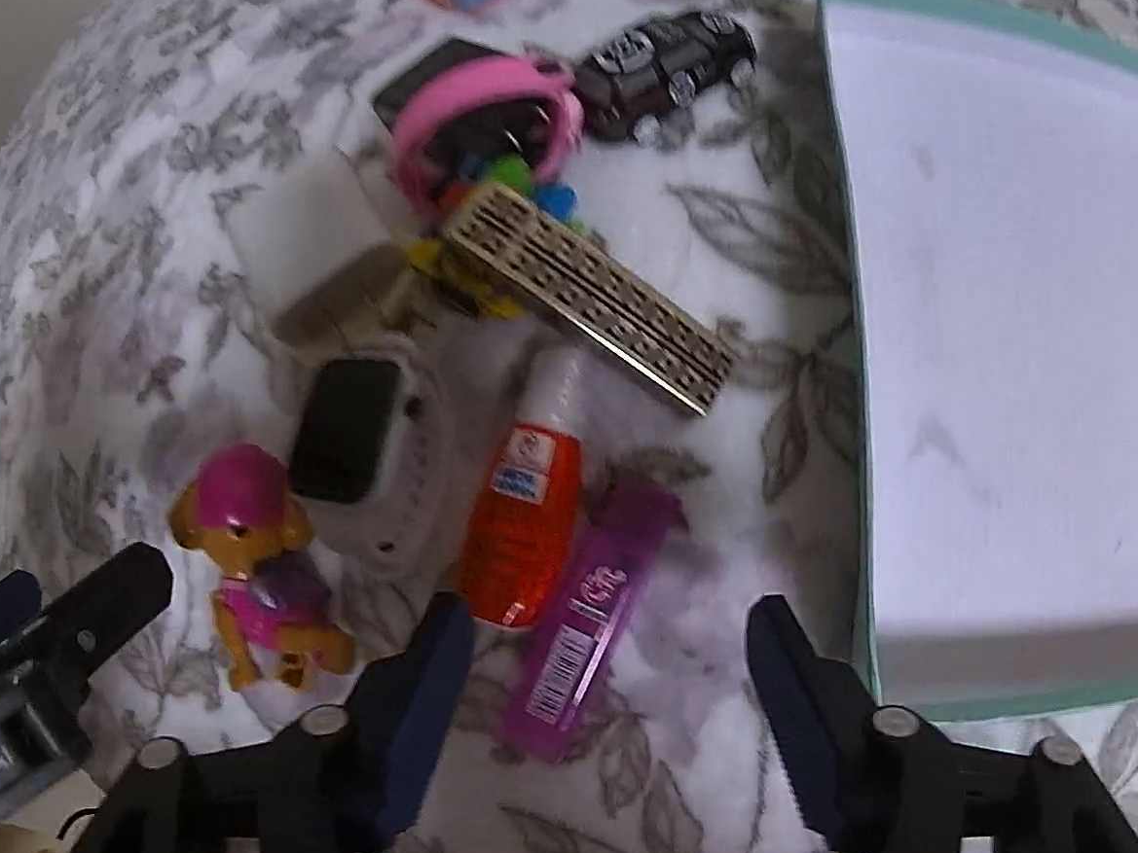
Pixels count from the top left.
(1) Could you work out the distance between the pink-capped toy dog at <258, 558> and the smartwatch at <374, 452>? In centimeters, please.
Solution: 7.0 centimeters
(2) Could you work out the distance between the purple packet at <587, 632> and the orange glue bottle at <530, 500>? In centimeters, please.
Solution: 3.7 centimeters
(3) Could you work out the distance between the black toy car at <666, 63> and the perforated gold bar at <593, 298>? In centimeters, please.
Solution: 9.1 centimeters
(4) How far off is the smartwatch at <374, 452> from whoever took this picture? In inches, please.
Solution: 5.1 inches
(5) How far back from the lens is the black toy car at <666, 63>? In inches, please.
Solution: 6.4 inches
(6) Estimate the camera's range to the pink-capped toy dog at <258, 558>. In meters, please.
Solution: 0.160 meters
